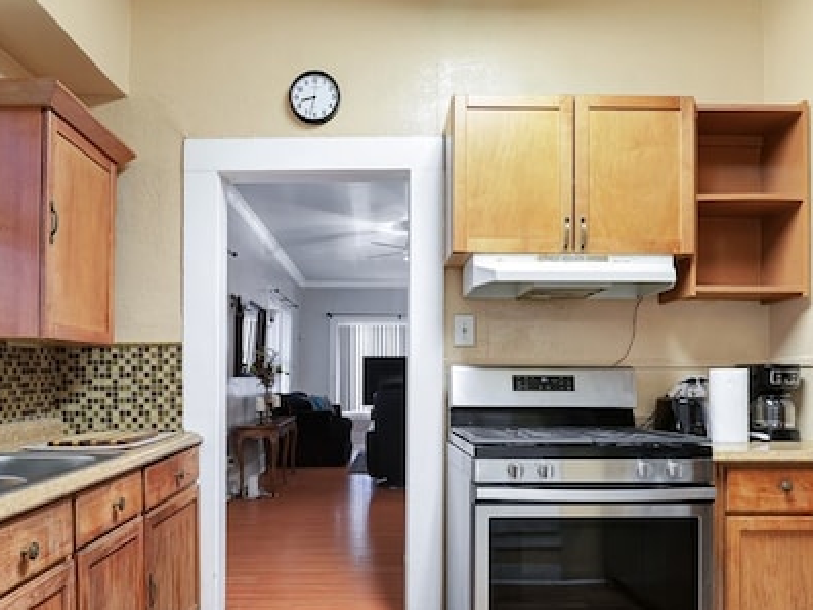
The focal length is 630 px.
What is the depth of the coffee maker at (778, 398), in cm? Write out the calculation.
Opposite edges: (774, 364), (774, 440)
Actual size ≈ 28.4 cm
Size in the image = 440 − 364 = 76 px
Depth = focal length × actual size / size in the image = 630 × 28.4 / 76 = 235.4 cm
